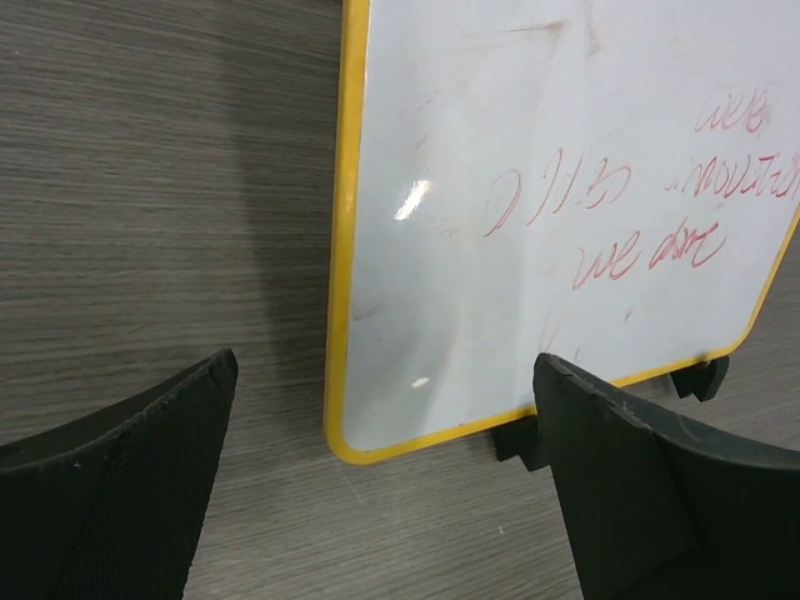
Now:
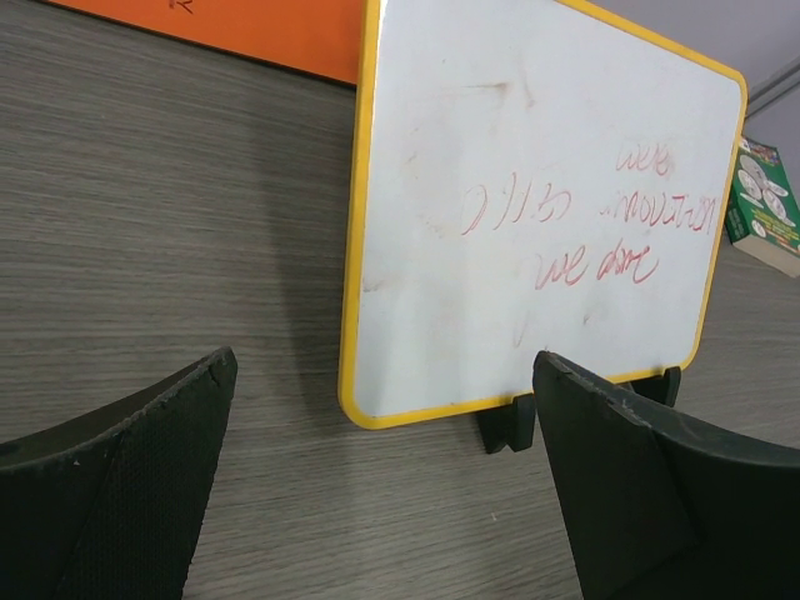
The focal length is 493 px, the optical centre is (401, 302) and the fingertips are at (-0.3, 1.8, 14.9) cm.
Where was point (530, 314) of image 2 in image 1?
[562, 318]
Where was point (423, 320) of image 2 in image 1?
[429, 342]
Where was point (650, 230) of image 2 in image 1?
[723, 203]
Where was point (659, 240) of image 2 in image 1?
[731, 214]
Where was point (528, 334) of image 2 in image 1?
[556, 341]
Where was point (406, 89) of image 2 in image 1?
[414, 43]
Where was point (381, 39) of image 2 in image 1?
out of view
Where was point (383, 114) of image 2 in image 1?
[379, 84]
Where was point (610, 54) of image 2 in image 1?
out of view
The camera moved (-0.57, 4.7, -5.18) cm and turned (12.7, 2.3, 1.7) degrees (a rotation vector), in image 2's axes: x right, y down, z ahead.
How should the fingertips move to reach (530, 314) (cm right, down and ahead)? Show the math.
Same point in image 1: (562, 318)
Lens distortion: small
Without the rotation = (562, 318) rotated by (-12.7, -2.3, -1.7) degrees = (547, 424)
Parallax in y = 424 - 314 = 110 px
Pixels from centre = 424 - 302 = 122 px
Depth = (focal length * move down - pixels from centre * move ahead) / parallax = (493 * 4.7 - 122 * (-5.18)) / 110 = (2317.1 - (-631.96)) / 110 = 2949.06 / 110 = 26.8 cm
Right of the camera = (x - centre x) * depth / focal length = (530 - 401) * 26.8 / 493 = 7.0 cm
Down from the camera = (y - centre y) * depth / focal length = (314 - 302) * 26.8 / 493 = 0.7 cm
From the fingertips = (right, down, depth) - fingertips = (7.0, 0.7, 26.8) - (-0.3, 1.8, 14.9) = (7.3, -1.1, 11.9) cm
Between the fingers? no
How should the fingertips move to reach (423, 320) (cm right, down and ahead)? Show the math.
Same point in image 1: (429, 342)
Lens distortion: small
Without the rotation = (429, 342) rotated by (-12.7, -2.3, -1.7) degrees = (413, 455)
Parallax in y = 455 - 320 = 135 px
Pixels from centre = 455 - 302 = 153 px
Depth = (focal length * move down - pixels from centre * move ahead) / parallax = (493 * 4.7 - 153 * (-5.18)) / 135 = (2317.1 - (-792.54)) / 135 = 3109.64 / 135 = 23.0 cm
Right of the camera = (x - centre x) * depth / focal length = (423 - 401) * 23.0 / 493 = 1.0 cm
Down from the camera = (y - centre y) * depth / focal length = (320 - 302) * 23.0 / 493 = 0.8 cm
From the fingertips = (right, down, depth) - fingertips = (1.0, 0.8, 23.0) - (-0.3, 1.8, 14.9) = (1.3, -1.0, 8.1) cm
Between the fingers? no
